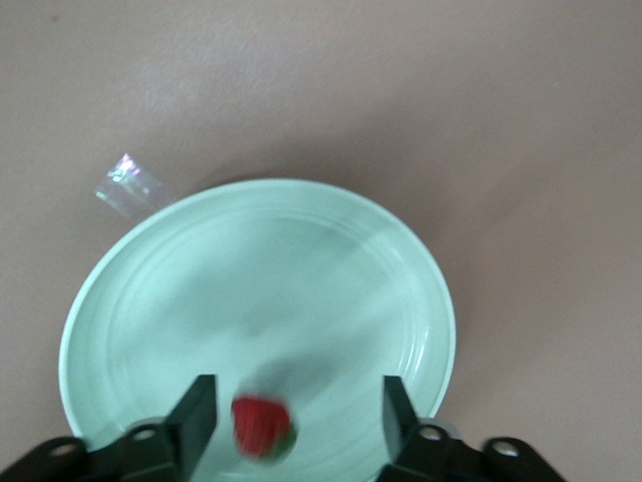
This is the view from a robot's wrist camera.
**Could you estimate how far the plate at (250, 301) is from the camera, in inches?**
8.1 inches

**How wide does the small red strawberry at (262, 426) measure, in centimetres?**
2.7 centimetres

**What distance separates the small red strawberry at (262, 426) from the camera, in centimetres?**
18.9 centimetres

